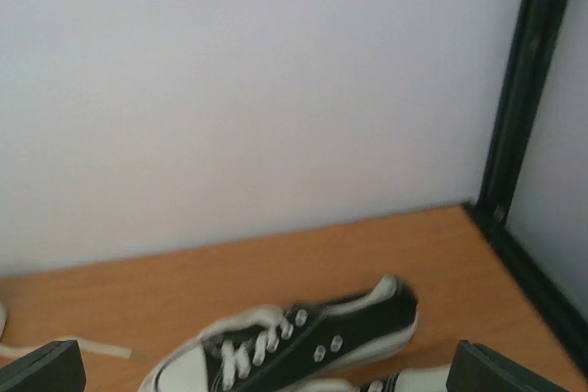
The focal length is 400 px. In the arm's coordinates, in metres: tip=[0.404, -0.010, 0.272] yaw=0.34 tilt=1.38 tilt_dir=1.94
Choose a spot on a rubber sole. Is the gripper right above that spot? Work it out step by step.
Rubber sole: pixel (385, 347)
Going straight down, the gripper lands: below the picture
Error right in the picture ≈ 0.072 m
Error up in the picture ≈ 0.163 m
Picture right, in the arm's axes = (cos(yaw), sin(yaw)) = (cos(0.34), sin(0.34)) = (0.943, 0.333)
Picture up, in the arm's axes = (-sin(yaw), cos(yaw)) = (-0.333, 0.943)
Move = error right × picture right + error up × picture up = 0.072 × (0.943, 0.333) + 0.163 × (-0.333, 0.943) = (0.014, 0.178) m
Target = tip + move = (0.404, -0.010) + (0.014, 0.178) = (0.418, 0.168) m
Length of the move = √(0.014² + 0.178²) = 0.179 m
Lined up (within 0.02 m)? 0.179 ≥ 0.02, so no
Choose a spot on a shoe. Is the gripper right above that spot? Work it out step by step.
Shoe: pixel (255, 355)
Going straight down, the gripper lands: below the picture
Error right in the picture ≈ -0.043 m
Error up in the picture ≈ 0.155 m
Picture right, in the arm's axes = (cos(yaw), sin(yaw)) = (cos(0.34), sin(0.34)) = (0.943, 0.333)
Picture up, in the arm's axes = (-sin(yaw), cos(yaw)) = (-0.333, 0.943)
Move = error right × picture right + error up × picture up = -0.043 × (0.943, 0.333) + 0.155 × (-0.333, 0.943) = (-0.092, 0.132) m
Target = tip + move = (0.404, -0.010) + (-0.092, 0.132) = (0.312, 0.122) m
Length of the move = √((-0.092)² + 0.132²) = 0.161 m
Lined up (within 0.02 m)? 0.161 ≥ 0.02, so no
